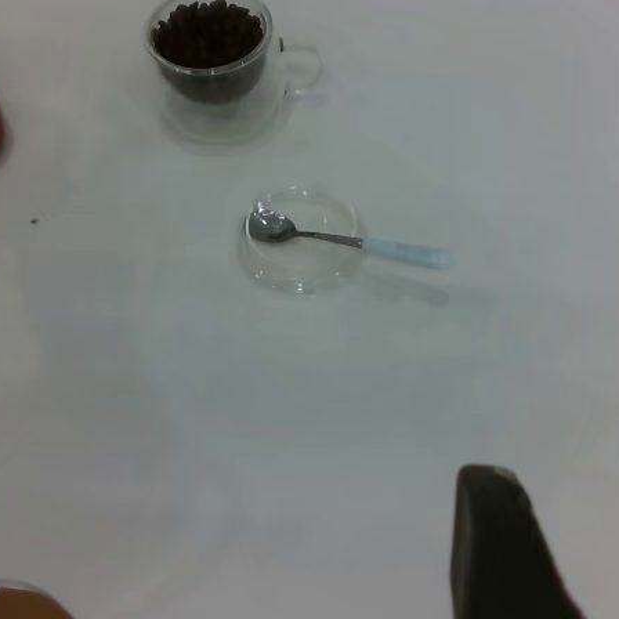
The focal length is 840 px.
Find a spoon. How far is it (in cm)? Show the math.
Location: (268, 225)
Edges: (246, 221), (448, 268)
Span in the image = √((448 - 246)² + (268 - 221)²) = 207 px
Actual span ≈ 13.8 cm
Distance = focal length · actual span / span in the image = 840 · 13.8 / 207 = 56.0 cm
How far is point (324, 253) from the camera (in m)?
0.562
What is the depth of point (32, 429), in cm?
50.4
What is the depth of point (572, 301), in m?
0.536
